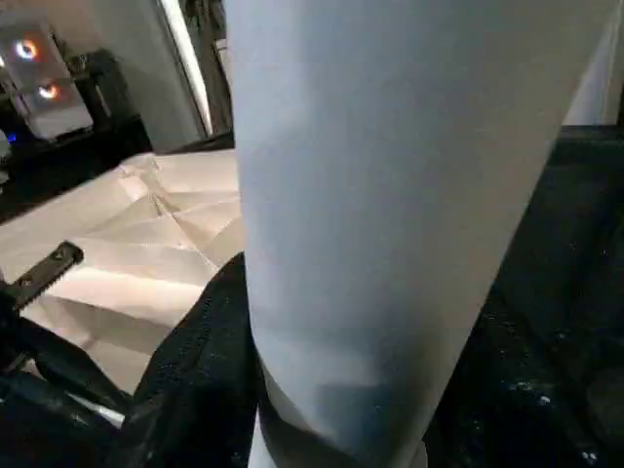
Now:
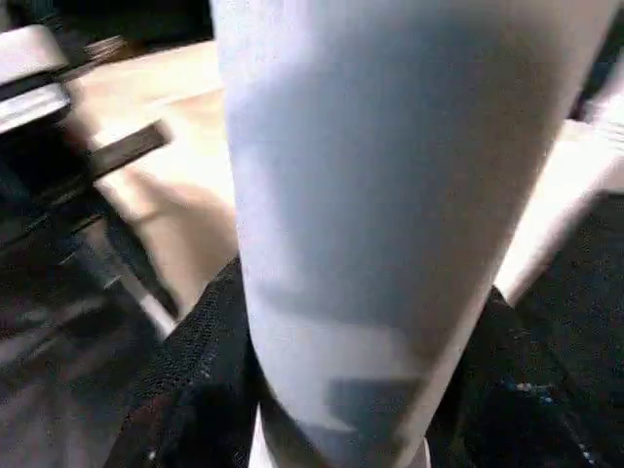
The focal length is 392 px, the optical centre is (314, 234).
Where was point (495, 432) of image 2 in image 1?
on the gripper
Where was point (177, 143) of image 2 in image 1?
[105, 265]
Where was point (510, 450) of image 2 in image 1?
on the gripper
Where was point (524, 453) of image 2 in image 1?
on the gripper
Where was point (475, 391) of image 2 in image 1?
on the gripper
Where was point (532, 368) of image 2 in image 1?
on the gripper
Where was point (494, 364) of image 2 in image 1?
on the gripper
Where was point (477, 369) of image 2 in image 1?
on the gripper
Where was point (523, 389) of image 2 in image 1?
on the gripper
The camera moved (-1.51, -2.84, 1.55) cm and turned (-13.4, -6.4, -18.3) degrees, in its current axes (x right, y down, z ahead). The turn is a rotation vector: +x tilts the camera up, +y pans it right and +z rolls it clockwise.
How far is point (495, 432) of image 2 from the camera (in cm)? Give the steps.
In image 1: it moves with the camera, so can't triangulate
Depth by eye ≈ 6.7 cm
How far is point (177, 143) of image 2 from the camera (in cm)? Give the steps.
In image 1: (105, 265)
Lens distortion: small
Corrected for the turn = (105, 265) rotated by (13.4, 6.4, 18.3) degrees = (168, 116)
Parallax in y = 116 - 143 = -27 px
Pixels from centre = 116 - 234 = -118 px
Depth = (focal length · move down - pixels from centre · move ahead) / parallax = (392 · (-2.84) - (-118) · 1.55) / (-27) = (-1113.28 - (-182.9)) / (-27) = -930.38 / (-27) = 34.5 cm
